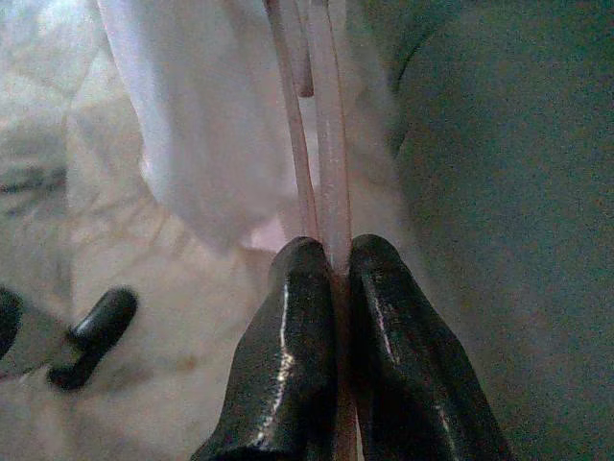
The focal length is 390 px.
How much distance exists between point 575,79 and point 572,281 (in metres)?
0.18

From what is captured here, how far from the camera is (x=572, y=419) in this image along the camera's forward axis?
303mm

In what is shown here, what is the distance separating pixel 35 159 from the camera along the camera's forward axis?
754mm

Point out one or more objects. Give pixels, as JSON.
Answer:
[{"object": "hanger", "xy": [322, 143]}]

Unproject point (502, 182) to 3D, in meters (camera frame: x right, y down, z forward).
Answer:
(0.180, -0.040, 0.355)

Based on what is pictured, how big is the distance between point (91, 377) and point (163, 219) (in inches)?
11.28

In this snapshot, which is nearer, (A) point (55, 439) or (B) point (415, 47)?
(B) point (415, 47)

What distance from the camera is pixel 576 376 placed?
11.73 inches

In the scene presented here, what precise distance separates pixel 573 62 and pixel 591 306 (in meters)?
0.22

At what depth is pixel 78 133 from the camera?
777 millimetres

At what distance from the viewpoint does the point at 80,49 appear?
2.792 feet

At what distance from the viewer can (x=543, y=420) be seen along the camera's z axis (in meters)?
0.33

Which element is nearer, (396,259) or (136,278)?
(396,259)

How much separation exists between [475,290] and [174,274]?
1.639ft

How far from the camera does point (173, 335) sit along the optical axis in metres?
0.65

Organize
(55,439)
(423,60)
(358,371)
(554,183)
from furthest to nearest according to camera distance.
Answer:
(55,439) > (423,60) > (554,183) > (358,371)

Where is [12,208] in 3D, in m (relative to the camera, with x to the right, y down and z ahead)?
(-0.548, -0.032, 0.720)

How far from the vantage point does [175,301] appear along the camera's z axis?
66.7 centimetres
